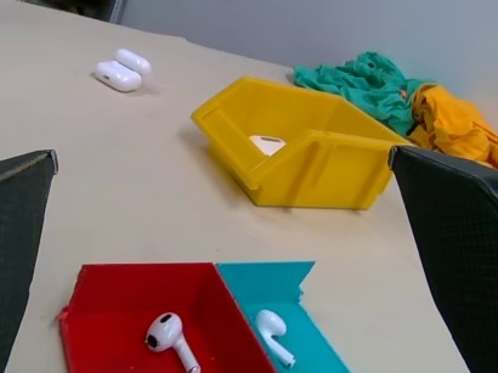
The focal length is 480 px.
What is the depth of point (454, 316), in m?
0.078
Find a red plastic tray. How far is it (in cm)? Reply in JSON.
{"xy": [117, 299], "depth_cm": 24.6}
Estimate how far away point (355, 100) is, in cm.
84.2
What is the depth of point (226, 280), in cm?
27.4
